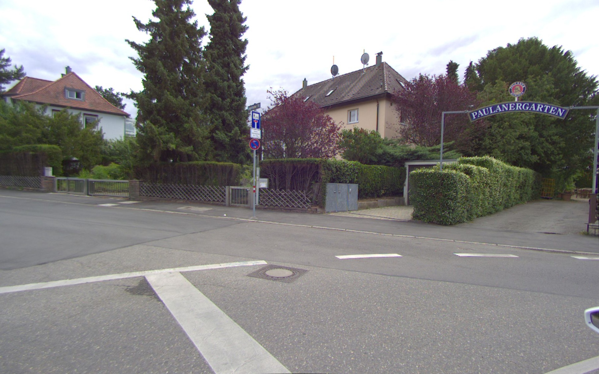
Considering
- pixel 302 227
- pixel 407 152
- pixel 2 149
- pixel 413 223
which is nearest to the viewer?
pixel 302 227

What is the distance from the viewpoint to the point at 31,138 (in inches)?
854

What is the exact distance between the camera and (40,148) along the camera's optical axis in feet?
64.7

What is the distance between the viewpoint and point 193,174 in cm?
1594

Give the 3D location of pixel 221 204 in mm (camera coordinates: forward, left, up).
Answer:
(14429, 3753, -705)

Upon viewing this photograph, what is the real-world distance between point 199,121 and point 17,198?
9862 millimetres

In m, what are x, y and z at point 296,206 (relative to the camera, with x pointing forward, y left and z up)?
(13.42, 0.21, -0.71)

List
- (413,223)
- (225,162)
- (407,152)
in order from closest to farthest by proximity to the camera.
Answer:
1. (413,223)
2. (225,162)
3. (407,152)

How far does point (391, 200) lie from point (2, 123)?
27.0 metres

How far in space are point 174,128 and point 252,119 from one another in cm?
654

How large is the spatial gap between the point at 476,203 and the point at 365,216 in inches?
211

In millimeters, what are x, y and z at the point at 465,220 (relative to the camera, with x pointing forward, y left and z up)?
(11983, -6401, -1185)

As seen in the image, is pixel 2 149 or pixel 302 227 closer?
pixel 302 227

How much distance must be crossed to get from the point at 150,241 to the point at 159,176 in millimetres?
10797

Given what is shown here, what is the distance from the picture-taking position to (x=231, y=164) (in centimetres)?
1477

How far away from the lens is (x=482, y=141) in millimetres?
20410

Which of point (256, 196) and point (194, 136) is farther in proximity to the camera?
point (194, 136)

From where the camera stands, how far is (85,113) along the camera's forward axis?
3171 cm

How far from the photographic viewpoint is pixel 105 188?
852 inches

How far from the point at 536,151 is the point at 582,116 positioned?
4249 millimetres

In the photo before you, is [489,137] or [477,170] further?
[489,137]

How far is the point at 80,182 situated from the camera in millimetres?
18829

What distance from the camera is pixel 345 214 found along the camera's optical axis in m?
12.5
